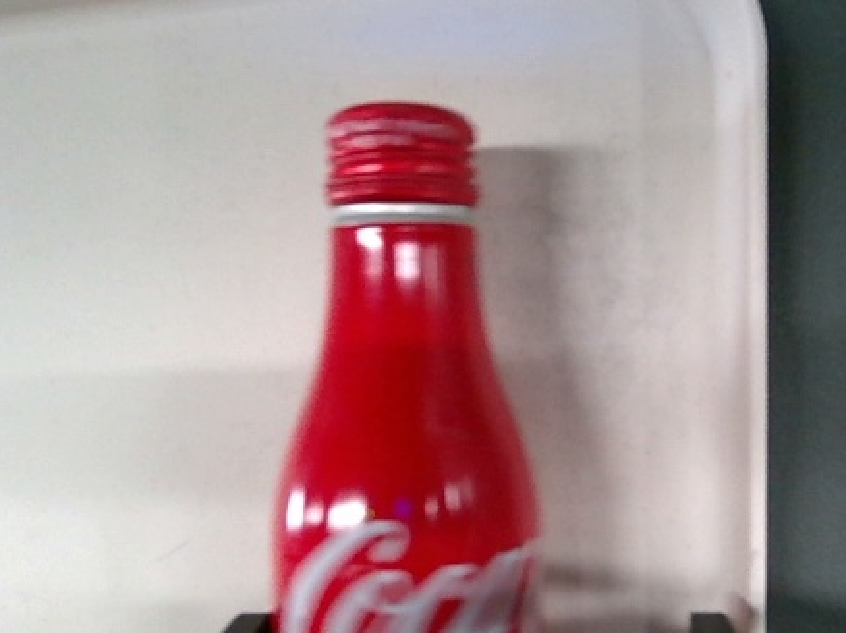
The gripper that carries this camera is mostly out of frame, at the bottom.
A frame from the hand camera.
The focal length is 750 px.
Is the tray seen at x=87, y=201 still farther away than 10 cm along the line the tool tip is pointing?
no
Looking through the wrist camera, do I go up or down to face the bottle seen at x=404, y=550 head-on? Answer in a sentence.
To face the bottle seen at x=404, y=550 head-on, the arm should shift in its camera frame up.
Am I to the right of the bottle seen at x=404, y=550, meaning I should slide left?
yes
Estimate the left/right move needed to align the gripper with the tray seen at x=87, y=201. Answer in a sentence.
The lateral move that lines the hand up with the tray seen at x=87, y=201 is 10.9 cm to the left.
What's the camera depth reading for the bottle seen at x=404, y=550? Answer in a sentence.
The picture puts the bottle seen at x=404, y=550 at a depth of 13.1 cm.
